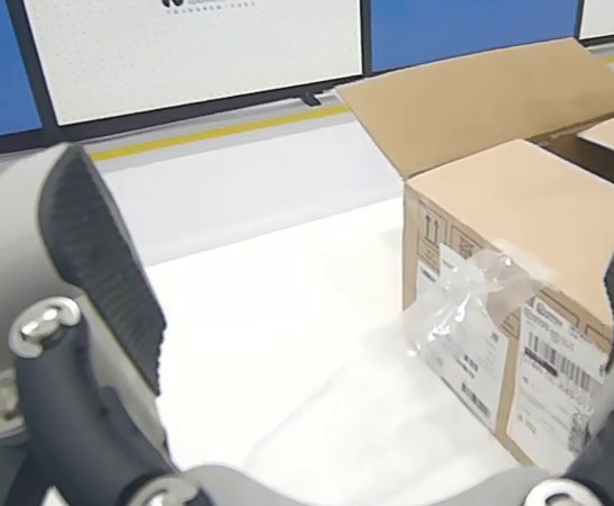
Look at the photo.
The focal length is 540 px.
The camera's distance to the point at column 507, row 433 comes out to 38cm.
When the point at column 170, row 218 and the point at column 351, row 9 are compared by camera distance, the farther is the point at column 351, row 9.
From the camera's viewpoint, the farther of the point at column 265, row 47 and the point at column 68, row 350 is the point at column 265, row 47.
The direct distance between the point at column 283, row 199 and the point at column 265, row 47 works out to 95cm.
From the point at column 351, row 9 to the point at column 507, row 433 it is 254cm.
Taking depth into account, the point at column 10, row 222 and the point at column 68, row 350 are 2cm apart.
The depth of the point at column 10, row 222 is 8cm.
